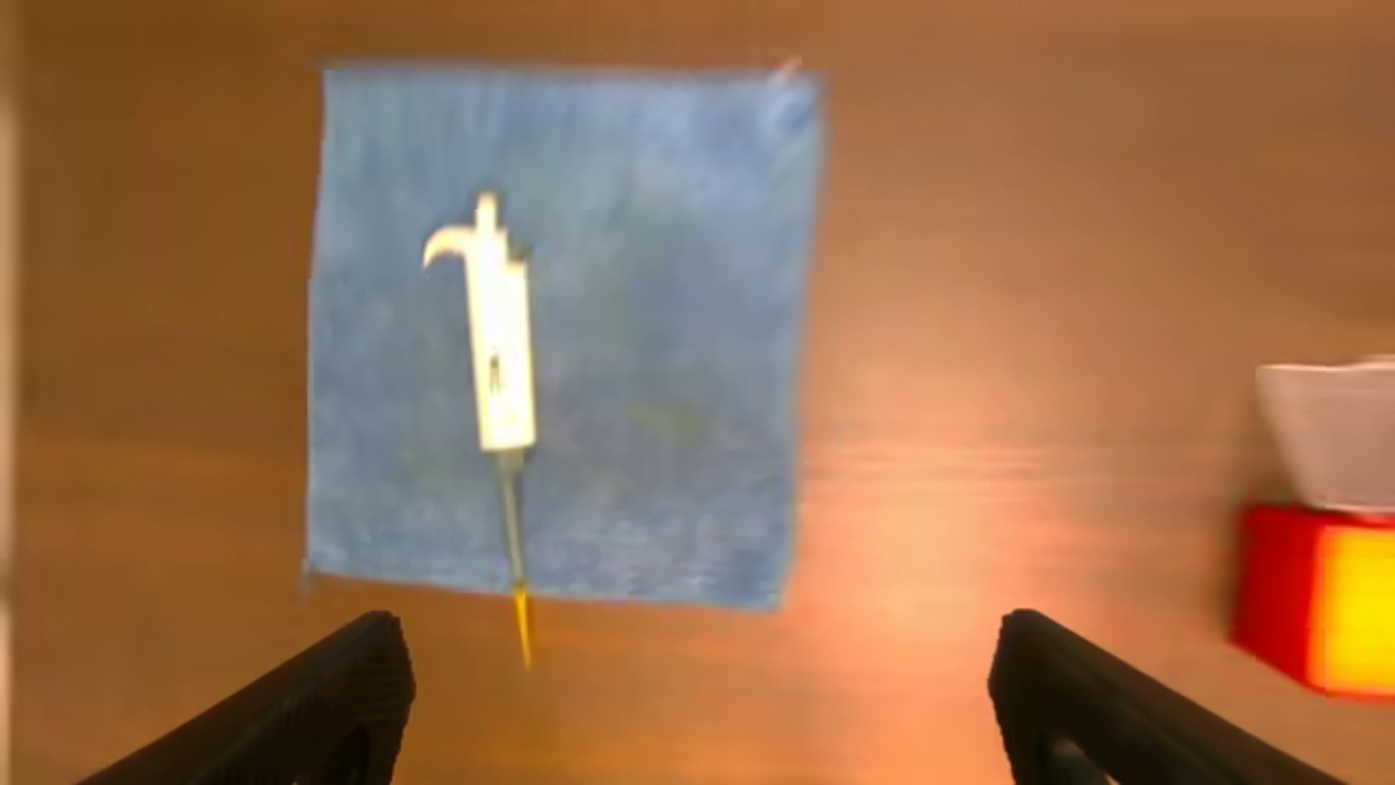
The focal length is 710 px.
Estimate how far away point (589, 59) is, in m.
0.402
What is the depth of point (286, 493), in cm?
42.4
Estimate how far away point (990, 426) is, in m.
0.400
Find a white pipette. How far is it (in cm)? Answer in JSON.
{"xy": [500, 347], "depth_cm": 41.1}
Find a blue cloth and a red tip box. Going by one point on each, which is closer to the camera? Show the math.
Blue cloth: pixel (652, 328), depth ≈ 40.5 cm
Red tip box: pixel (1319, 594), depth ≈ 33.9 cm
Depths: 33.9 < 40.5
Closer to the camera: red tip box
